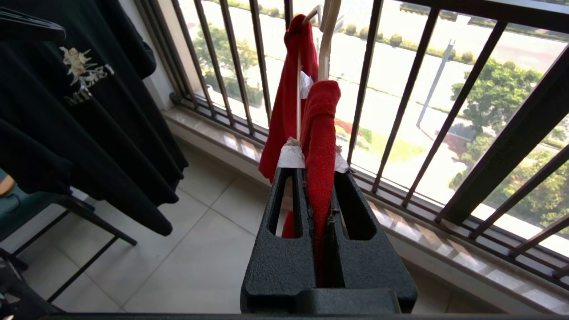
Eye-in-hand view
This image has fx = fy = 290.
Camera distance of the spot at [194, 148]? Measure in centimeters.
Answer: about 185 cm
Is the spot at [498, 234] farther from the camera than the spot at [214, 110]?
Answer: no
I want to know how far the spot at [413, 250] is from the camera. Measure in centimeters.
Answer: about 116 cm
